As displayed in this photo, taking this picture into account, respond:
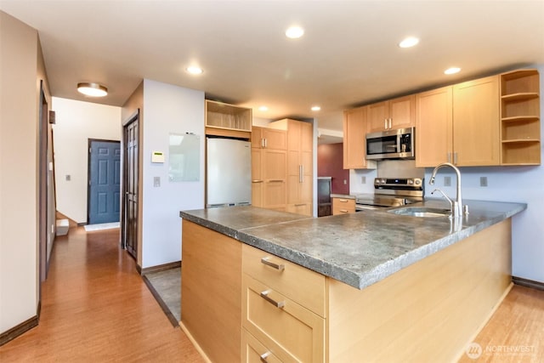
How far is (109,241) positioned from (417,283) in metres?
4.97

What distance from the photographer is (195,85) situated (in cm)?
329

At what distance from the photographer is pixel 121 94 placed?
145 inches

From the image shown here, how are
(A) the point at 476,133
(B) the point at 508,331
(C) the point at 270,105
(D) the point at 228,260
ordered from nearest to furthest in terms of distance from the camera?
(D) the point at 228,260 < (B) the point at 508,331 < (A) the point at 476,133 < (C) the point at 270,105

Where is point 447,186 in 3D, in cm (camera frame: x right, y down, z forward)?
(222, 6, 333)

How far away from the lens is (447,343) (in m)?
1.55

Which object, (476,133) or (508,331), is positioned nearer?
(508,331)

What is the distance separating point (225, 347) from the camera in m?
1.45

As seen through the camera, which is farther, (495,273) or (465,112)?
(465,112)

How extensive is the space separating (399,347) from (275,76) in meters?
2.69

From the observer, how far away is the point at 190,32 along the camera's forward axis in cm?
206

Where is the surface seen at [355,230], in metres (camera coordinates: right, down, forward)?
(0.43, 0.26, 1.36)

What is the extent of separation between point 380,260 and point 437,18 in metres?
1.90

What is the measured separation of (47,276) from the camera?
3029 millimetres

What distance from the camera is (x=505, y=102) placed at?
2760mm

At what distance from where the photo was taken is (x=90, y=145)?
19.5 ft

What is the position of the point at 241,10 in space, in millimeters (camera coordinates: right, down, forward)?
(-204, -1154, 1777)

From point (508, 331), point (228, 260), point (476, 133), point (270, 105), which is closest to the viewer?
point (228, 260)

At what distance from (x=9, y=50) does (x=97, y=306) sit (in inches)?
84.0

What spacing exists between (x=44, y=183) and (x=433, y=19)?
12.8 ft

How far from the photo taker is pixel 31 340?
187cm

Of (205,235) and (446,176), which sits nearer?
(205,235)

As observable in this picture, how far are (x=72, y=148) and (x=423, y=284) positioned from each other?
22.7ft
